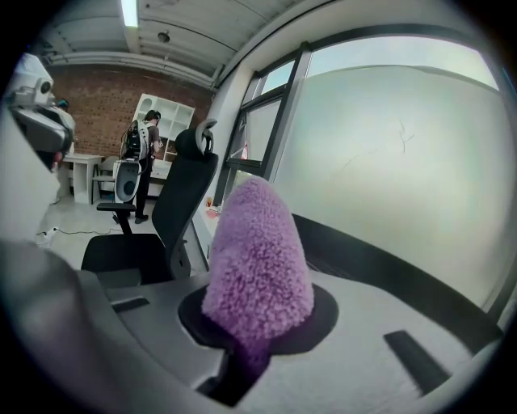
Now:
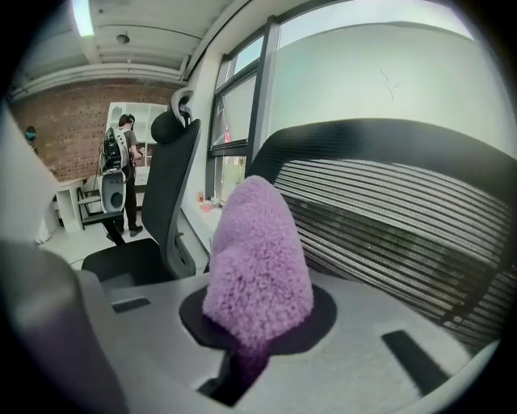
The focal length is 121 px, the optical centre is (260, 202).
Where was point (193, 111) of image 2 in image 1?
[217, 121]
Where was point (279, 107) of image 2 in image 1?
[296, 137]
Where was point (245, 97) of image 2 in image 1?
[267, 118]
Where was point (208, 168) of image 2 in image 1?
[221, 176]
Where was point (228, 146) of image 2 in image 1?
[243, 163]
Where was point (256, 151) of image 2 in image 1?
[267, 174]
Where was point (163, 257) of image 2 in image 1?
[167, 259]
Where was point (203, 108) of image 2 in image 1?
[228, 118]
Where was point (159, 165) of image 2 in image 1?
[177, 175]
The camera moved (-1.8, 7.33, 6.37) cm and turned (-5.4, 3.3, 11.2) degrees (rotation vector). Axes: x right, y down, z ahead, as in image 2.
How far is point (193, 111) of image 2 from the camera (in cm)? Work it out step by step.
Same point in image 1: (217, 121)
Lens distortion: too large to triangulate
Estimated depth ~ 123.8 cm
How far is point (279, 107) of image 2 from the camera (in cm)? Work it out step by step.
Same point in image 1: (296, 137)
Lens distortion: too large to triangulate
Estimated depth ~ 77.4 cm
